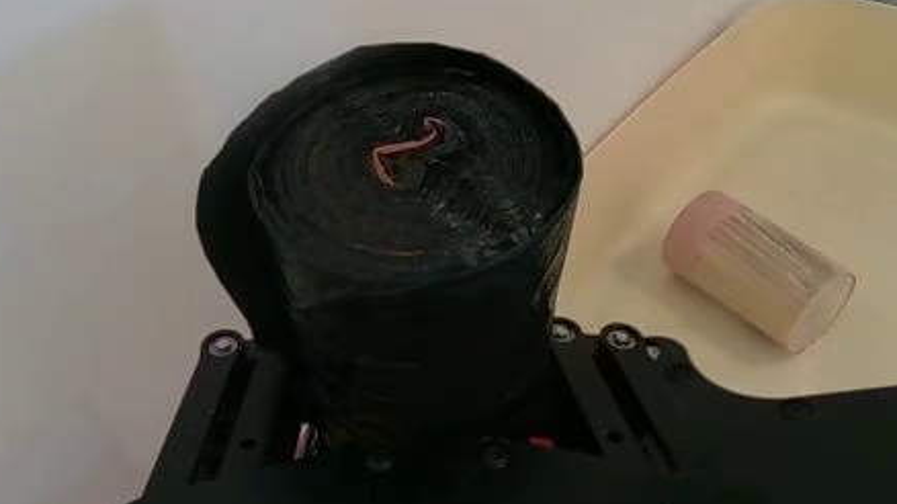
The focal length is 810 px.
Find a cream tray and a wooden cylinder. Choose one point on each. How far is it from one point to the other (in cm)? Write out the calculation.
Cream tray: at (887, 91), depth: about 51.9 cm
Wooden cylinder: at (758, 271), depth: about 38.9 cm
Offset across the image: about 17.5 cm
Depth offset = 51.9 - 38.9 = 13.0 cm
Distance = sqrt(offset across the image^2 + depth offset^2) = sqrt(17.5^2 + 13.0^2) = 21.8 cm
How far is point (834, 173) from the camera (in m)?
0.497
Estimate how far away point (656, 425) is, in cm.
13.9
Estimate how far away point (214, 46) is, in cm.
22.2
